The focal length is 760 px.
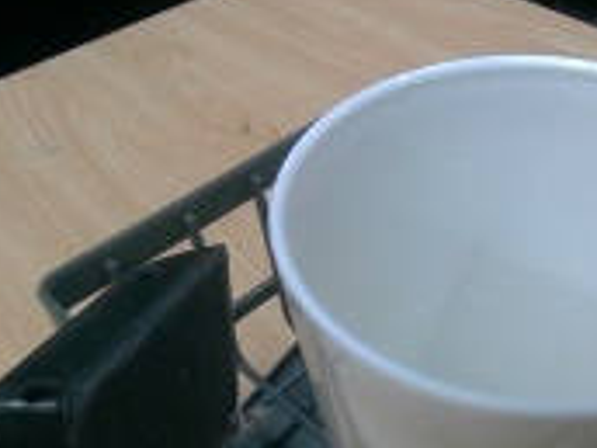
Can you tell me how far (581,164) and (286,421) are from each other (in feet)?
0.415

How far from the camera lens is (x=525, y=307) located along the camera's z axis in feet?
0.483

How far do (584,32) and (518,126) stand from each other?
1.074 feet

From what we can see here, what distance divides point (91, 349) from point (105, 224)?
28.2 centimetres

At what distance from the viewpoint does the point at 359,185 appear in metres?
0.130

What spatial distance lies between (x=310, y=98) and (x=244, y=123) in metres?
0.037

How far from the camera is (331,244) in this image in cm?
12.7

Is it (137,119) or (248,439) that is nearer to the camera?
(248,439)

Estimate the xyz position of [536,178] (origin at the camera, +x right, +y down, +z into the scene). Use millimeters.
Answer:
(45, -9, 138)

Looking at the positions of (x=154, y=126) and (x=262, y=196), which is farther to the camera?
(x=154, y=126)

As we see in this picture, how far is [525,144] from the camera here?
0.135 meters

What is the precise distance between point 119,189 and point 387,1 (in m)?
0.214

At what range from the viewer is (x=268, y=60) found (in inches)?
17.27

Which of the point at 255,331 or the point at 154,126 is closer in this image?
the point at 255,331

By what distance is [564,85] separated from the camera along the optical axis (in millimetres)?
128

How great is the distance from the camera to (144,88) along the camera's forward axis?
16.92 inches

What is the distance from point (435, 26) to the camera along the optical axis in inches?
17.64

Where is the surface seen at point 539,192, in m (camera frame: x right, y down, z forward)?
(0.046, -0.006, 0.139)

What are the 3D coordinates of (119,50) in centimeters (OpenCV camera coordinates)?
(-9.8, -9.9, 46.6)

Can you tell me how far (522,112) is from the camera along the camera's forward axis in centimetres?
13.3

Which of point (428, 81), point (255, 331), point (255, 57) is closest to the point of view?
point (428, 81)

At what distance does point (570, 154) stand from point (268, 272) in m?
0.189

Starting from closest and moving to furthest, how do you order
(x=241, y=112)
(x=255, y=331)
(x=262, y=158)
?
(x=262, y=158) → (x=255, y=331) → (x=241, y=112)
